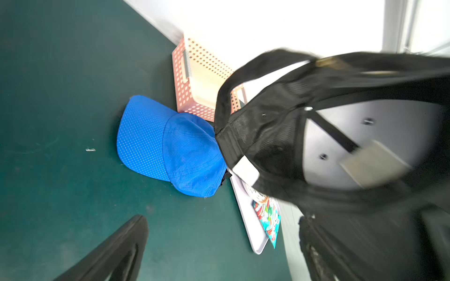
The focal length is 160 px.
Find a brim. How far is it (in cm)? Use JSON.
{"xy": [146, 117], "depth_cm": 31.7}
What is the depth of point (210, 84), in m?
0.577
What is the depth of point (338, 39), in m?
0.538
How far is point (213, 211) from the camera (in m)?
0.425
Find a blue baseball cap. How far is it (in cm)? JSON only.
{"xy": [167, 147], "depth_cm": 33.0}
